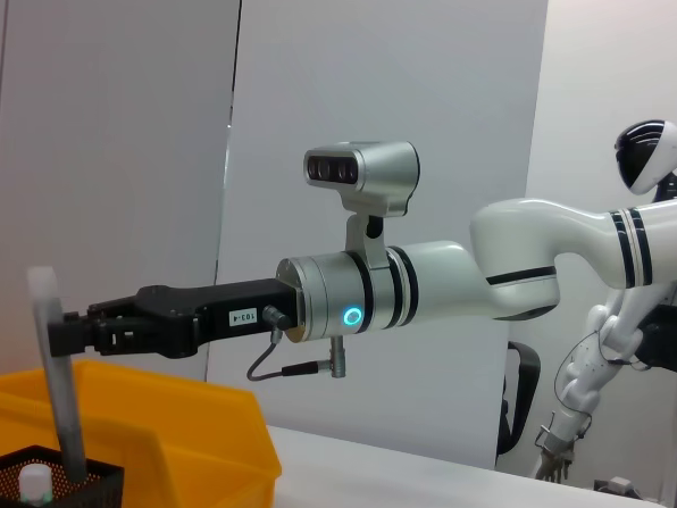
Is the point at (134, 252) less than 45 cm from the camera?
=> no
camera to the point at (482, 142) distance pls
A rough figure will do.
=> 86 cm
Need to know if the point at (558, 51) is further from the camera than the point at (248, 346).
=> yes
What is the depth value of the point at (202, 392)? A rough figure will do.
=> 60 cm
